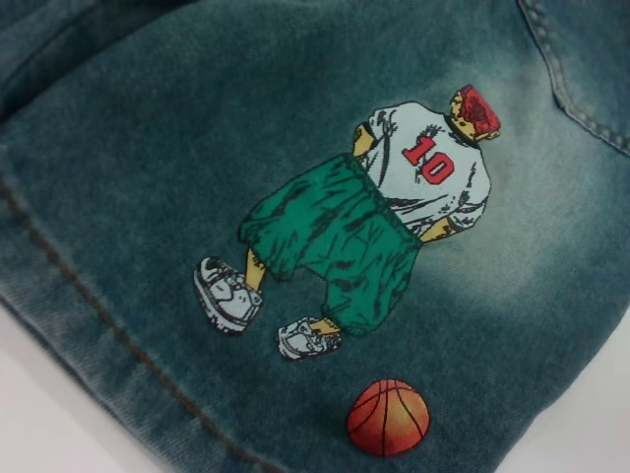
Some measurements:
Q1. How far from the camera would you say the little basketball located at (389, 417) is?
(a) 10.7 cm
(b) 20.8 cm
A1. b

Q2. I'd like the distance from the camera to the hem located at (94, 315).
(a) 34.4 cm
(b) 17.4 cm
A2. b

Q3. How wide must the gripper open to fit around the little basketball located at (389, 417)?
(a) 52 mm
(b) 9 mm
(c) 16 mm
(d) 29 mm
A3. d

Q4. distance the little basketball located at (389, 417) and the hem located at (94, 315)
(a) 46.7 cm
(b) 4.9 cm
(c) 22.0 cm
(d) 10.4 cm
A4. d

